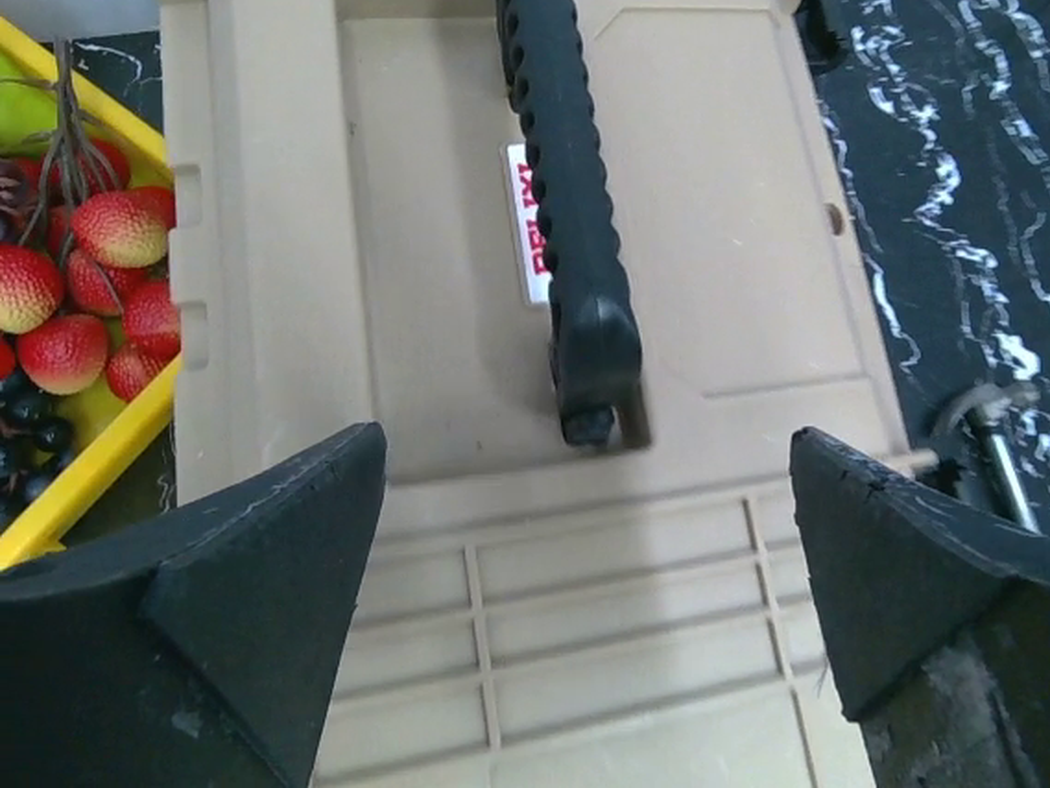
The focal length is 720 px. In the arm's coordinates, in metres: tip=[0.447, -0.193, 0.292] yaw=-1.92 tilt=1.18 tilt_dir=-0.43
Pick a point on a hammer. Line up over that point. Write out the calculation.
Hammer: at (982, 405)
Spot straight below the gripper: (541, 481)
Error right in the image ~ 0.326 m
Error up in the image ~ 0.089 m
Image right, in the arm's axes = (cos(yaw), sin(yaw)) = (cos(-1.92), sin(-1.92)) = (-0.342, -0.940)
Image up, in the arm's axes = (-sin(yaw), cos(yaw)) = (0.940, -0.342)
Move = error right * image right + error up * image up = 0.326 * (-0.342, -0.940) + 0.089 * (0.940, -0.342) = (-0.028, -0.337) m
Target = tip + move = (0.447, -0.193) + (-0.028, -0.337) = (0.419, -0.530) m
Distance to move = sqrt((-0.028)**2 + (-0.337)**2) = 0.338 m
Lined up already (within 0.02 m)? 0.338 >= 0.02, so no
